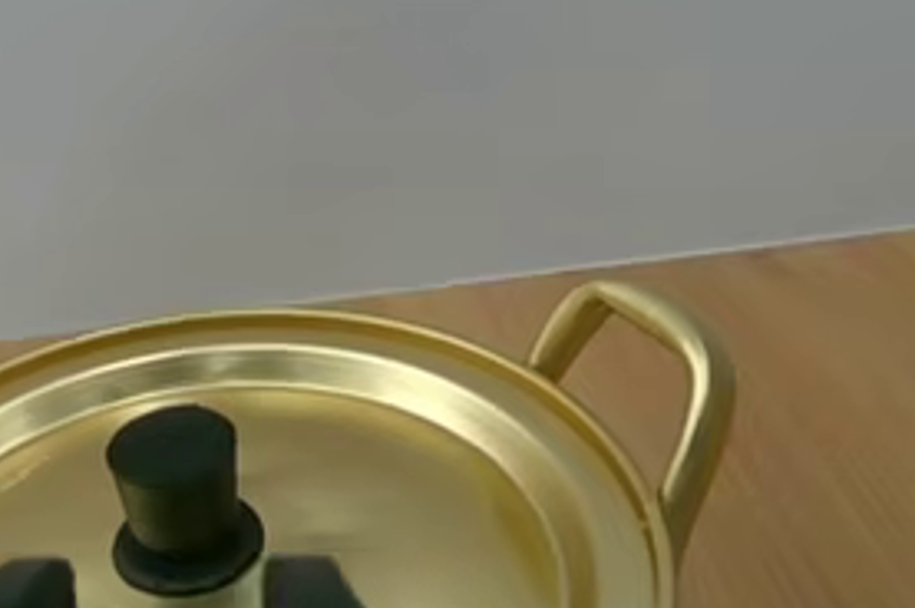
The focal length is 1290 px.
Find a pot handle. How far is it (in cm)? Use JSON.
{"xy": [569, 328], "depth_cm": 27.9}
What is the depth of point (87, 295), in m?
0.441
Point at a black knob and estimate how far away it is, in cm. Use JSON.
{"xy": [189, 536], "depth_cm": 22.4}
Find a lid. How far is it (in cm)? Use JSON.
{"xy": [497, 536], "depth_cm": 24.4}
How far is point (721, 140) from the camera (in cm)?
43.5
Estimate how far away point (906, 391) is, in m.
0.376
